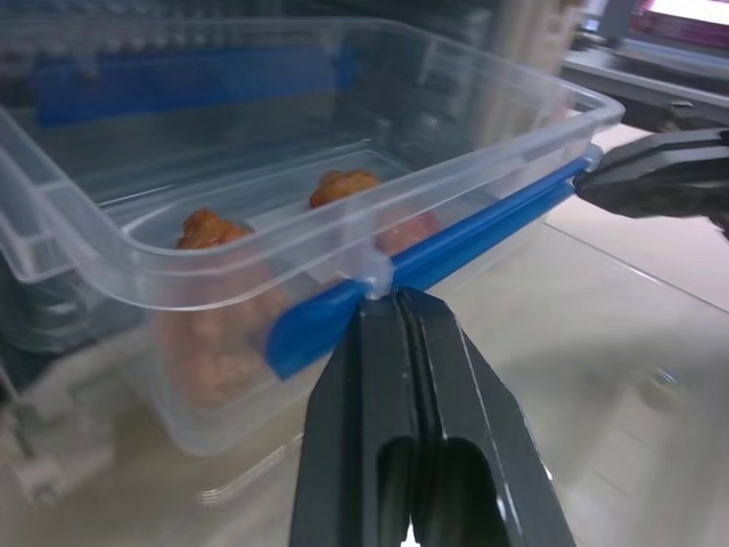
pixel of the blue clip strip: (456, 244)
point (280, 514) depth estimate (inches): 5.2
